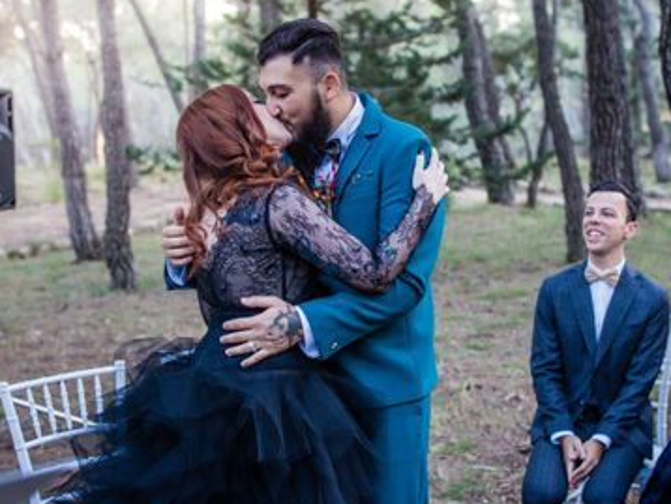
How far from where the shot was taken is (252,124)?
2.56m

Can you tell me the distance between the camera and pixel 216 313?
2.64 m

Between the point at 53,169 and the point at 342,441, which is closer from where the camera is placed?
the point at 342,441

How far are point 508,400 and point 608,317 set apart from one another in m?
2.83

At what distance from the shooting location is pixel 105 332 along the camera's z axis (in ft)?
31.5

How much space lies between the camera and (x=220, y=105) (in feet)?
8.30

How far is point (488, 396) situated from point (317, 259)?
4.35m

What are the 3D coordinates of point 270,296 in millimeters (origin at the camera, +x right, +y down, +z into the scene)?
(-175, 122, 2534)

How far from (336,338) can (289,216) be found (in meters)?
0.35

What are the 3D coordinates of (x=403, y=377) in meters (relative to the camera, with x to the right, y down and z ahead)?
(0.20, 0.36, 2.68)

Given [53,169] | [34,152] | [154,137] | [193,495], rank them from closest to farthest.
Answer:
[193,495] → [53,169] → [34,152] → [154,137]

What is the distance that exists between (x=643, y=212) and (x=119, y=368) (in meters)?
13.4

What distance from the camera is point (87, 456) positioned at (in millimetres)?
2640

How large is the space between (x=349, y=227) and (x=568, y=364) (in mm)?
1563

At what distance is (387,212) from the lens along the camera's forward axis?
8.62 ft

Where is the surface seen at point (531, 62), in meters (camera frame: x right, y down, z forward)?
(4.21, -4.06, 19.81)

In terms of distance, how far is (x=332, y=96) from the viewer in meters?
2.69

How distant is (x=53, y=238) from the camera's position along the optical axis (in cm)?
2017

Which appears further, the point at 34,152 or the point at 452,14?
the point at 34,152

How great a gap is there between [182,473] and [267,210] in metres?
0.71

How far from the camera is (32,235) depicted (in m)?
21.0

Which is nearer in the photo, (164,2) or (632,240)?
(632,240)

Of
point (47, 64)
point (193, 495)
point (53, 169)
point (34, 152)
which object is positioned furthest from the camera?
point (34, 152)
